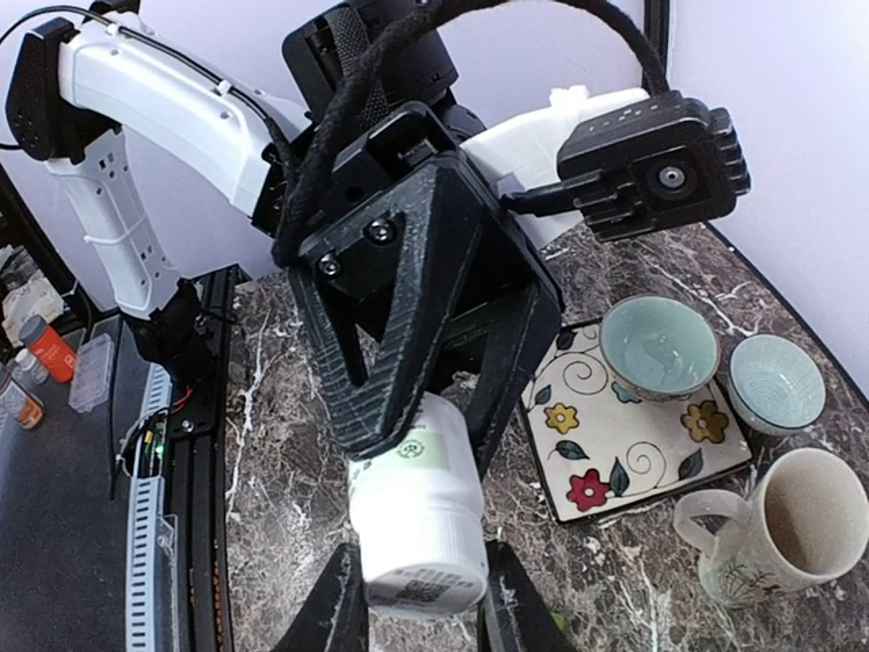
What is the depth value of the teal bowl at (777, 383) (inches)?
about 14.7 in

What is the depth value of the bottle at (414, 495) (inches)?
about 3.4 in

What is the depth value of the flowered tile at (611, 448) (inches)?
about 15.7 in

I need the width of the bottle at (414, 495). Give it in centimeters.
about 2.8 cm

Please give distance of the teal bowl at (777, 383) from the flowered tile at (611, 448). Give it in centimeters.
about 19.4 cm

